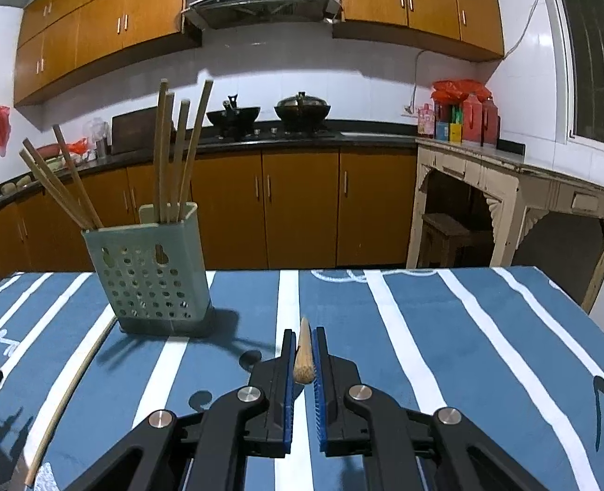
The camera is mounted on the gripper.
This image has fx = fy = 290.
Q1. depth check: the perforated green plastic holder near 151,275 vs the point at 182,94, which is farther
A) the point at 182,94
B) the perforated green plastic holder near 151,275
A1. A)

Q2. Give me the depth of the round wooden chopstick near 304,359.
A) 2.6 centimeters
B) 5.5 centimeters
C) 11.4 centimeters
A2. C)

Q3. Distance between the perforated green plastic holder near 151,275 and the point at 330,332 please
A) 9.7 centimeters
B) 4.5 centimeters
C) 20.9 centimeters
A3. C)

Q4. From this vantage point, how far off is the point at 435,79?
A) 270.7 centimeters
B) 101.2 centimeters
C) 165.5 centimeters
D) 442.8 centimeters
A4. C)

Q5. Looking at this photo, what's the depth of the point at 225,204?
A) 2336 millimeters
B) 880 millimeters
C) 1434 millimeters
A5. C)

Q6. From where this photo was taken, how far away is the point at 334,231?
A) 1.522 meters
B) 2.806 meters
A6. A)

